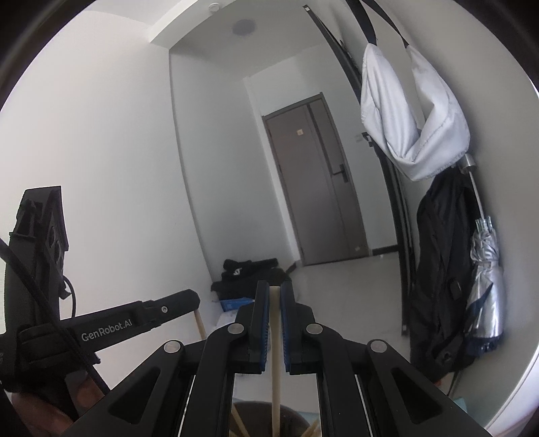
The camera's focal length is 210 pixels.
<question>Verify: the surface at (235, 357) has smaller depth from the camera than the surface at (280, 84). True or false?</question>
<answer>True.</answer>
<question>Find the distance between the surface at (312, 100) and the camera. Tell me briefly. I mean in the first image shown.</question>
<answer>I'd estimate 210.2 cm.</answer>
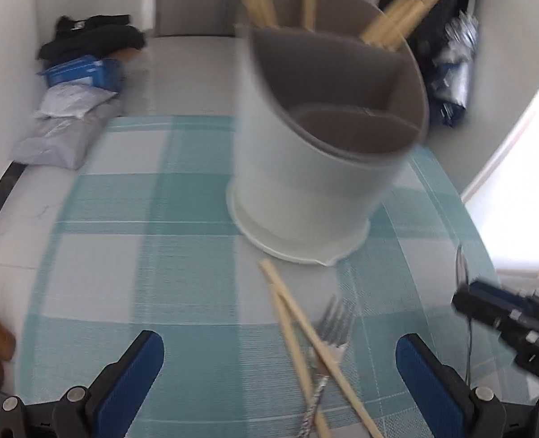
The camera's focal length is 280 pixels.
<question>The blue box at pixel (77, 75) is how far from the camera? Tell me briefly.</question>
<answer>The blue box at pixel (77, 75) sits about 84.1 cm away.</answer>
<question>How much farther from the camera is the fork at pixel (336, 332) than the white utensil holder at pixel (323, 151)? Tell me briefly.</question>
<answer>4.9 cm, approximately.</answer>
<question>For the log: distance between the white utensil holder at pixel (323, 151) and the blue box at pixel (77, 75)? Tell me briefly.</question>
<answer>Straight line: 125.9 cm.</answer>
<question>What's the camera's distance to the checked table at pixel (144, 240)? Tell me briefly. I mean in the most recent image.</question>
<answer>It's roughly 19.3 cm from the lens.</answer>
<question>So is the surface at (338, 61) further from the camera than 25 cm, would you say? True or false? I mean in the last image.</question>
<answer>False.</answer>
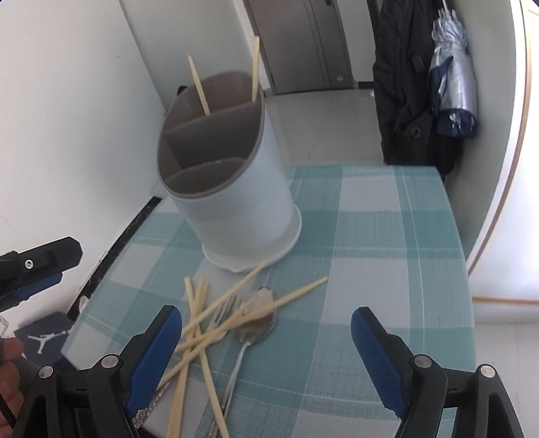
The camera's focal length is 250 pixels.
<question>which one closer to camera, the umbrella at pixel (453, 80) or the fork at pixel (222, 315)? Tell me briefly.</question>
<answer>The fork, it seems.</answer>
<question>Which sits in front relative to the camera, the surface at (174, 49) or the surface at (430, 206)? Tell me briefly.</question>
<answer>It looks like the surface at (430, 206) is nearer.</answer>
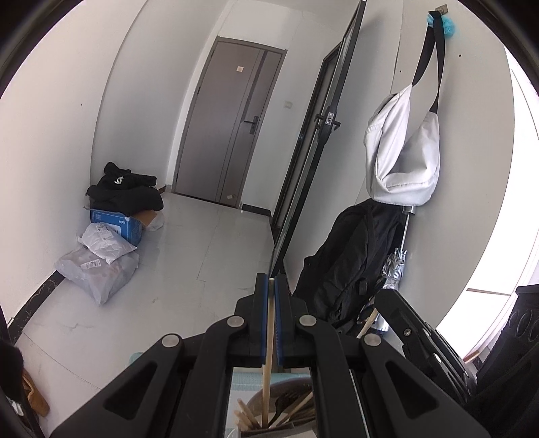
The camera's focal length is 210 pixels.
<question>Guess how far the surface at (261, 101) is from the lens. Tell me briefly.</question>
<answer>Its depth is about 198.1 cm.</answer>
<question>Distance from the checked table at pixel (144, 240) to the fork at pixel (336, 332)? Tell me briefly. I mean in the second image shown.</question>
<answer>I'd say 15.4 cm.</answer>
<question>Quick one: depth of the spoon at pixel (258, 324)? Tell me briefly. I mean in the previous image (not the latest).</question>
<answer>Its depth is about 19.7 cm.</answer>
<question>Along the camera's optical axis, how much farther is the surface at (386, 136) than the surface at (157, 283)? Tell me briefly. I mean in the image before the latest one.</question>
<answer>Roughly 18.1 cm.</answer>
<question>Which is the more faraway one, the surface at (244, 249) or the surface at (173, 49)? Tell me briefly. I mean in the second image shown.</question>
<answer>The farther one is the surface at (173, 49).</answer>
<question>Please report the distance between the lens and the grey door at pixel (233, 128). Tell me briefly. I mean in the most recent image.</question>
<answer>The depth is 208.6 cm.</answer>
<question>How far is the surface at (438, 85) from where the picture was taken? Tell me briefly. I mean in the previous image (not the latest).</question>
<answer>It's about 28.2 cm away.</answer>
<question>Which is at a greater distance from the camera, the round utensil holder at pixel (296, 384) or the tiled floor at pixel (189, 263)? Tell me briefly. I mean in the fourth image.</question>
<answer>The tiled floor.</answer>
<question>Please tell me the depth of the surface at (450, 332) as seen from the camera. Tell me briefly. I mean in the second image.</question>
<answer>It's about 17.9 cm away.</answer>
